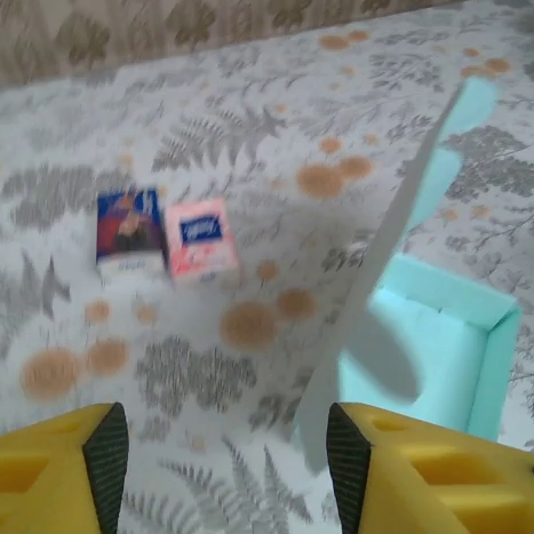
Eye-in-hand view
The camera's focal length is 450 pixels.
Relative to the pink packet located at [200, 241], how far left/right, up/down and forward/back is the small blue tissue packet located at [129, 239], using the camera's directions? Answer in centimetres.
5.6 cm to the left / 0.2 cm up / 0.3 cm forward

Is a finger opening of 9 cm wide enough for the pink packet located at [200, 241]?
yes

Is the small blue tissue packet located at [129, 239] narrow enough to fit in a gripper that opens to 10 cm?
yes

